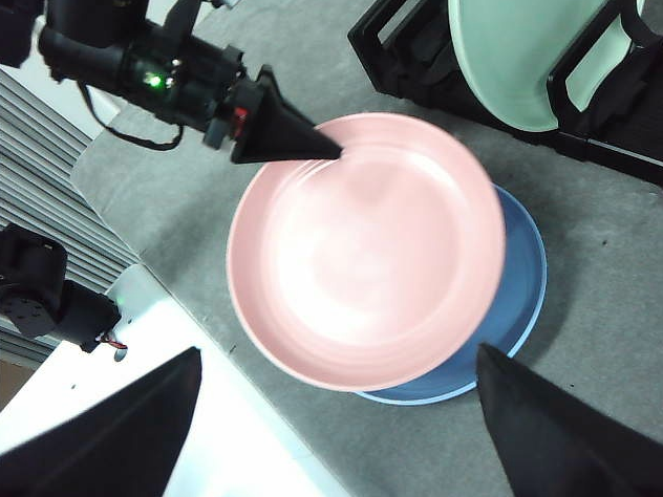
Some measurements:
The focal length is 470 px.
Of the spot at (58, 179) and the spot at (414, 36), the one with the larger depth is the spot at (58, 179).
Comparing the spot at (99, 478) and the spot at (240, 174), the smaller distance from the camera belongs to the spot at (99, 478).
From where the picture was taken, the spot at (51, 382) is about 0.554 meters away.
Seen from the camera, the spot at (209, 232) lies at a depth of 0.556 meters.
